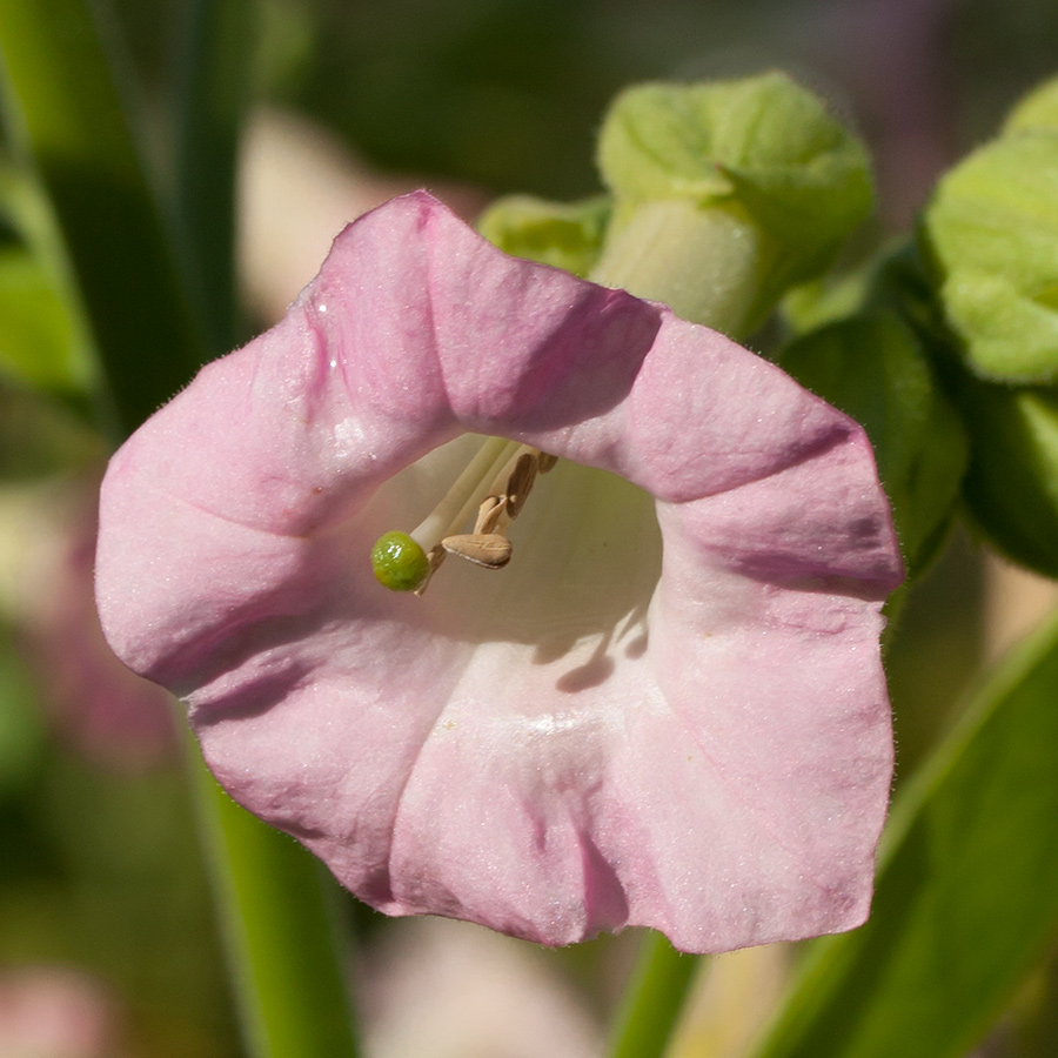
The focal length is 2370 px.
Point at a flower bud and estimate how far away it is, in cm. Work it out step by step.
Position in the image: (727, 193)
Endpoints: (614, 219), (865, 165)
Apparent size = sqrt((865 - 614)^2 + (219 - 165)^2) = 257 px
Actual size: about 1.0 cm
Depth = focal length * actual size / apparent size = 2370 * 1.0 / 257 = 9.2 cm
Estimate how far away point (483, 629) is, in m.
0.097
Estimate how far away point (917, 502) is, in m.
0.093
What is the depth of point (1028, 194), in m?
0.094
